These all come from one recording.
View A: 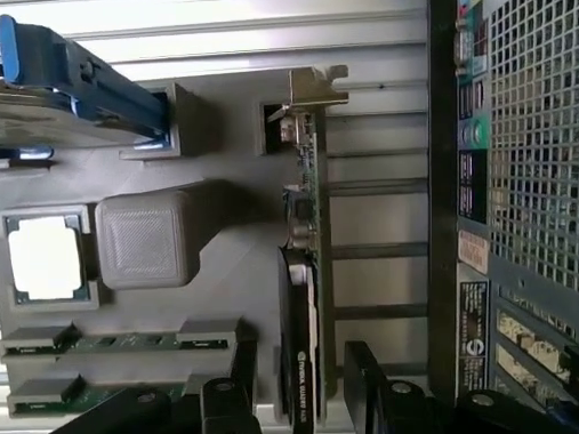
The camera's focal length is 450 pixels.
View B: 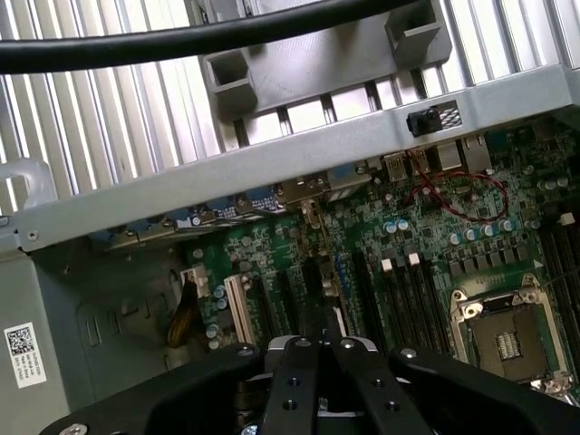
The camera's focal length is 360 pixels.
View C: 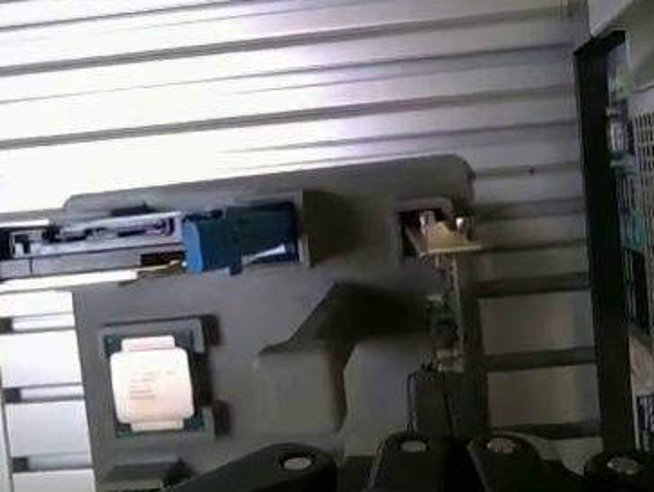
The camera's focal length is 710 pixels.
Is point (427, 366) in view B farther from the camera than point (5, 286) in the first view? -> no
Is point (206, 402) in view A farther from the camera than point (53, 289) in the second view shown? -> no
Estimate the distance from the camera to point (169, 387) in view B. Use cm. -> approximately 8.7 cm
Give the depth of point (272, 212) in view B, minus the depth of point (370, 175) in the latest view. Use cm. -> -9.9 cm
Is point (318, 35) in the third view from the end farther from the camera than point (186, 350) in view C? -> no
